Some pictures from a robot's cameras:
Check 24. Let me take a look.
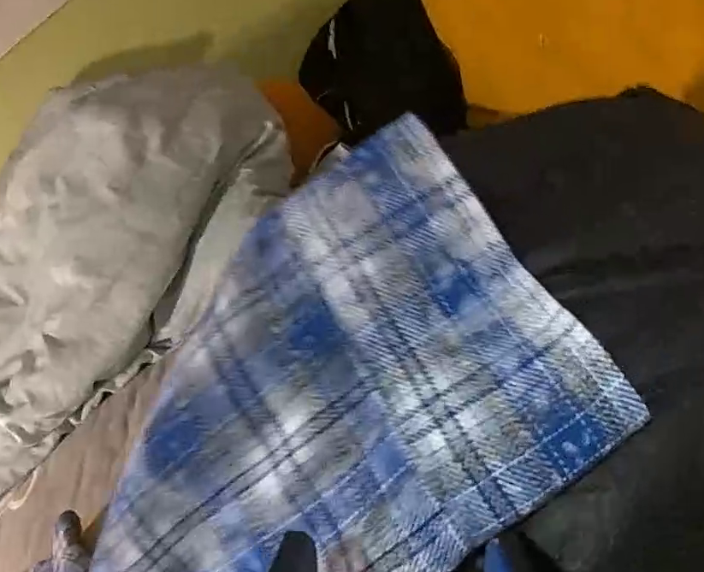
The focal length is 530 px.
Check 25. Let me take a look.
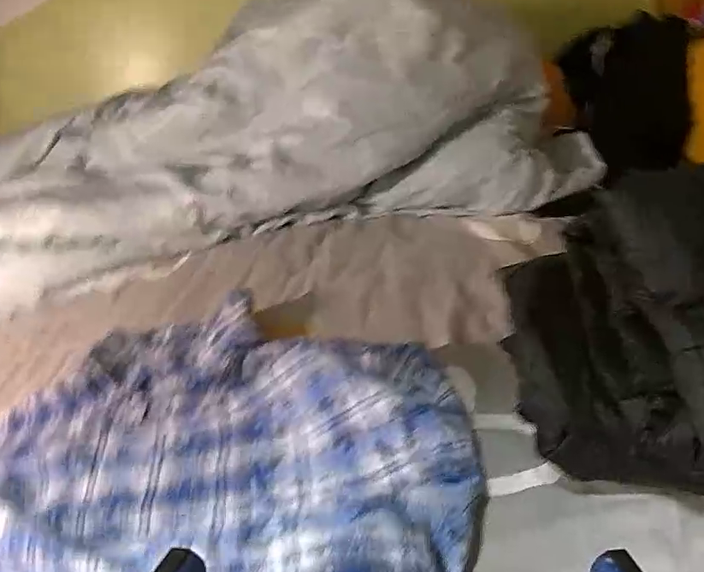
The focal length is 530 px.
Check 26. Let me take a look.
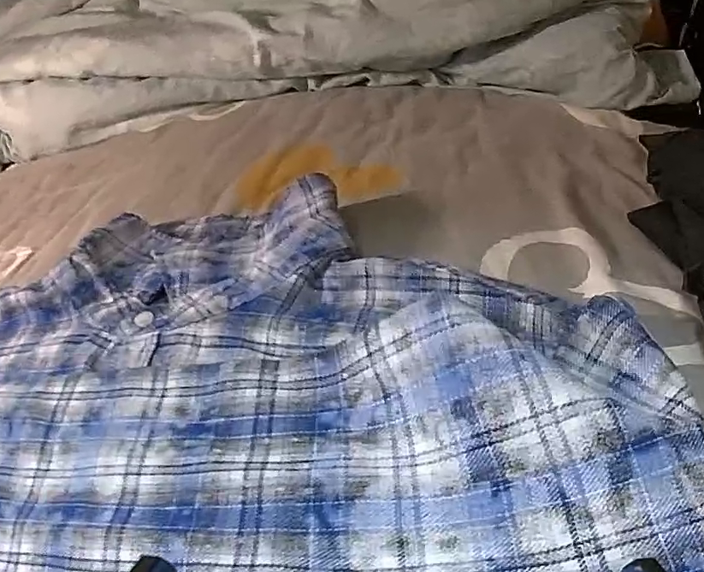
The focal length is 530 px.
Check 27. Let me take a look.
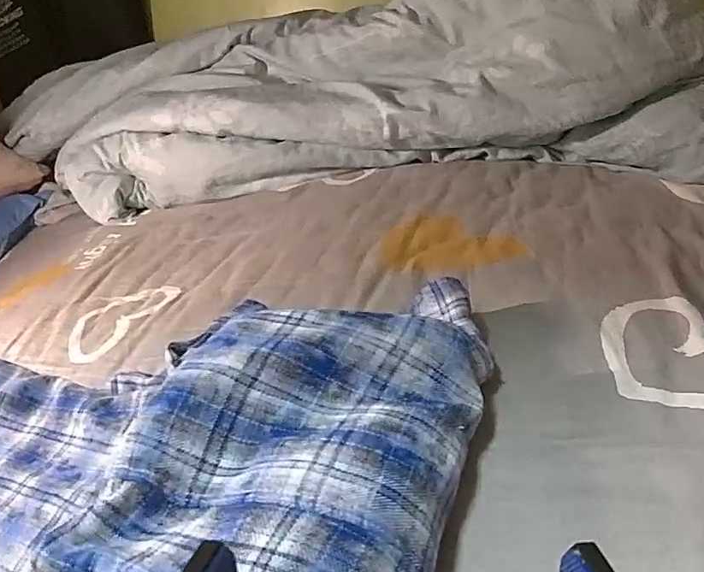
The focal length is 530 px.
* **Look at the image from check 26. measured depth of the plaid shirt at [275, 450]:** 18.9 centimetres
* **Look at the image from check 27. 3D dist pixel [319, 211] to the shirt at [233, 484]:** 44.8 centimetres
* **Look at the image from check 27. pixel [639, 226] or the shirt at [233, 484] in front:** the shirt at [233, 484]
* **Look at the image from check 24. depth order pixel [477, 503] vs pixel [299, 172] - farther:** pixel [299, 172]
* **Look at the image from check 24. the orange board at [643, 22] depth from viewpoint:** 33.0 centimetres
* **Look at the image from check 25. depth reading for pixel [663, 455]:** 19.0 centimetres
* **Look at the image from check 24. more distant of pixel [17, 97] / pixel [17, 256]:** pixel [17, 97]
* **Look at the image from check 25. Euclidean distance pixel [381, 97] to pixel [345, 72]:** 5.8 centimetres
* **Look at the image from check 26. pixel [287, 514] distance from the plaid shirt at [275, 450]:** 3.0 centimetres
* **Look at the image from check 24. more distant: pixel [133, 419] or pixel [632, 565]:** pixel [133, 419]
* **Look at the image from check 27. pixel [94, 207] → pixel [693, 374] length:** 83.5 centimetres
